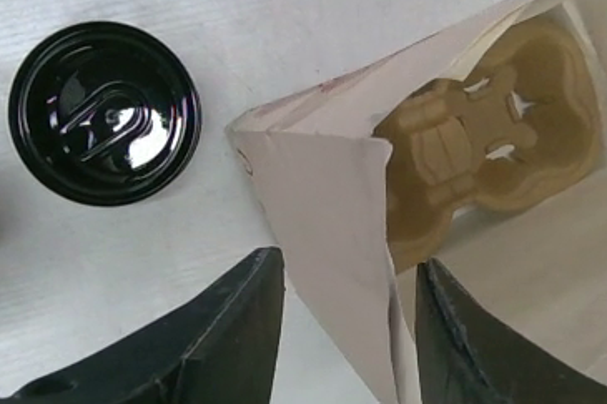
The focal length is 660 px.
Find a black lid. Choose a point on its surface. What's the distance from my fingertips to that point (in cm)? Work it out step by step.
Where the fingertips would meet: pixel (347, 267), depth: about 14.9 cm
Black lid: pixel (103, 102), depth: about 32.9 cm
Forward = object depth - fingertip depth = 32.9 - 14.9 = 18.0 cm
Right of the fingertips: about -12.9 cm
Down from the fingertips: about -6.3 cm
Distance = sqrt(forward^2 + right^2 + down^2) = sqrt(18.0^2 + (-12.9)^2 + (-6.3)^2) = 23.0 cm
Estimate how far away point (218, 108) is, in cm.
38.0
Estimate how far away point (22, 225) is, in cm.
35.4
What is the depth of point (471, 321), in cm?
10.2
